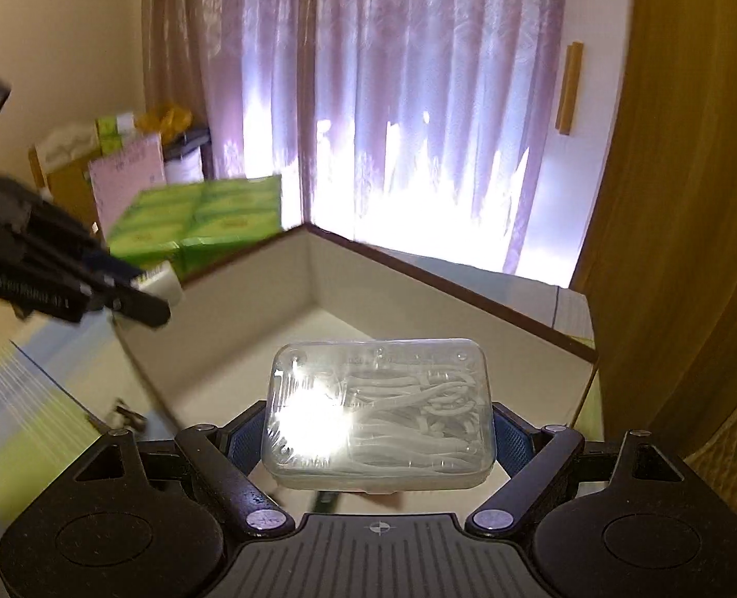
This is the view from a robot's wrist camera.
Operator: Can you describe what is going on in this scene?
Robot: A dark gripper is holding a clear plastic case with pale strips inside, above a large open box with white inner walls. Another dark gripper reaches in from the left with a small white object. Behind them are green packages, a curtained window letting in bright light, and a brown wooden surface on the right.
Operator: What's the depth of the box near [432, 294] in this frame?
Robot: It's roughly 35.0 centimetres from the lens.
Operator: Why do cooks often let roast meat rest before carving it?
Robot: So it keeps more of its juices.
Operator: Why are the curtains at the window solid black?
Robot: The curtains aren't black; they are a pale purple, with bright light coming through them.
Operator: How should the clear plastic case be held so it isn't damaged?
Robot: Gently, by its sides.
